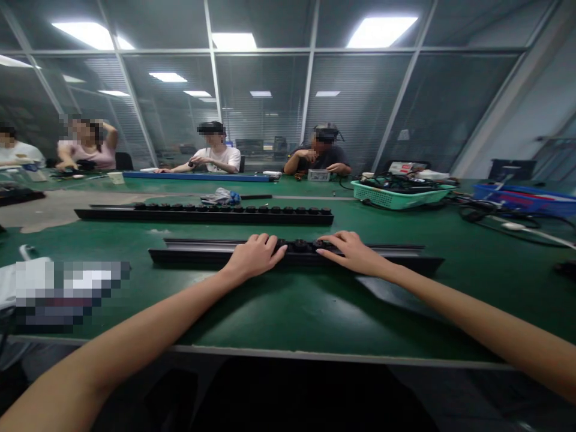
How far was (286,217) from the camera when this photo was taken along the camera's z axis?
2.126ft

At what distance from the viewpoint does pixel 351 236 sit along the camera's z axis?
1.320 feet

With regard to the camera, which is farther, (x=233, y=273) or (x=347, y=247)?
(x=347, y=247)

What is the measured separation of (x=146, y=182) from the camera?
1.439 m

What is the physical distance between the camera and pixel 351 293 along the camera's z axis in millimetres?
338

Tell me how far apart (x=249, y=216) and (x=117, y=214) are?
1.517 feet

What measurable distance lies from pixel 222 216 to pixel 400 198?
71.7cm

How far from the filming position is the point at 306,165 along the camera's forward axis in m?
1.656

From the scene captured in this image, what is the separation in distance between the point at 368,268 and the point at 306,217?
349 millimetres

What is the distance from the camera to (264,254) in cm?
34.9

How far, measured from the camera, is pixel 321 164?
1.764 metres

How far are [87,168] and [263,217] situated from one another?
6.691ft

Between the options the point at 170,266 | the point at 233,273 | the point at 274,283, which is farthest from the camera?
the point at 170,266

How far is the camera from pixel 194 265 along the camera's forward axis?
395 millimetres

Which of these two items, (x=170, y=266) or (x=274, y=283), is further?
(x=170, y=266)

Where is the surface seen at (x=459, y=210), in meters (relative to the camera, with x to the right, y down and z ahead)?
(0.722, -0.027, 0.860)

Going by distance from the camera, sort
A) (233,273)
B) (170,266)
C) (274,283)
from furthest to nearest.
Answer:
1. (170,266)
2. (274,283)
3. (233,273)

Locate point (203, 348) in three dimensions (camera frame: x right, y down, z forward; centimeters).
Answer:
(-11.0, 22.9, 22.4)

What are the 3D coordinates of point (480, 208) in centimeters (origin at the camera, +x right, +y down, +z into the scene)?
(80.7, -4.2, 86.3)

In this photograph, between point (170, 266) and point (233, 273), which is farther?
point (170, 266)

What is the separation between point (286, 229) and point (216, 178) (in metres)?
1.022

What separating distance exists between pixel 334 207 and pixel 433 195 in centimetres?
44.5

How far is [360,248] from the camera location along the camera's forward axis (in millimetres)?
362
